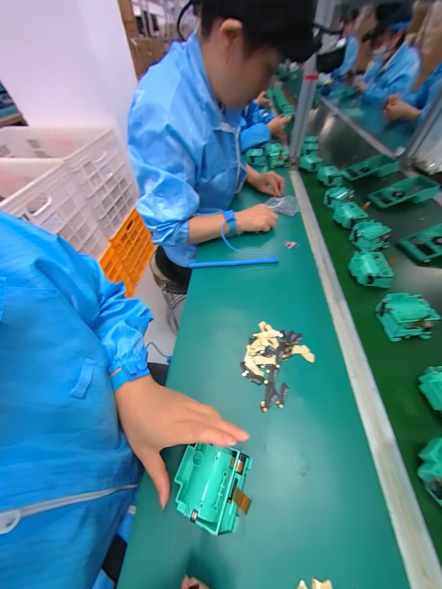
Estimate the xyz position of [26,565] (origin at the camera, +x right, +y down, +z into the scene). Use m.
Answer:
(-0.150, 0.210, 0.155)

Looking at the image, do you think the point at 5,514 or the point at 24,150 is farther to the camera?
the point at 24,150

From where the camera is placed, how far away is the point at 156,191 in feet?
1.406

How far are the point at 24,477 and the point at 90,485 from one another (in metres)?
0.061

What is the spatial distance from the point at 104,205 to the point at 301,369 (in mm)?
1196

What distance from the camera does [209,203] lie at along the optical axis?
1.897ft

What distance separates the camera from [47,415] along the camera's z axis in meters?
0.188

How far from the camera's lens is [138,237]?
4.705 ft

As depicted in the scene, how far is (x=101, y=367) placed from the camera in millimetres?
242

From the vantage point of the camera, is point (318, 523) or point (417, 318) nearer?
point (318, 523)

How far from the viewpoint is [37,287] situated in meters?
0.187

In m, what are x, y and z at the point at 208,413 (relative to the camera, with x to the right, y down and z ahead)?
(-0.016, 0.155, 0.260)

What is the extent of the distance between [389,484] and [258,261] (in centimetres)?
42.2

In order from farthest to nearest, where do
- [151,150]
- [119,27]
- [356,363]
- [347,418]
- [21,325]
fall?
1. [119,27]
2. [151,150]
3. [356,363]
4. [347,418]
5. [21,325]

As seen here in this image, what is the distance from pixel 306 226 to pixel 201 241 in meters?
0.313

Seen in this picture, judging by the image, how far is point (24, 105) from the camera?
1.074 m

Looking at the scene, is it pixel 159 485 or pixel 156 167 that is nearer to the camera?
pixel 159 485

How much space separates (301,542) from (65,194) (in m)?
1.145

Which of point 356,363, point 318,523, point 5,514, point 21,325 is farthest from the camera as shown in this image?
point 356,363

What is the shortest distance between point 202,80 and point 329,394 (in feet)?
2.132

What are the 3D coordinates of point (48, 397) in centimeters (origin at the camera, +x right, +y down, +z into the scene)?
(-16.4, 9.8, 19.1)

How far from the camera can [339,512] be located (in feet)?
0.804

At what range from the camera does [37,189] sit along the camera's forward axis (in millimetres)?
766
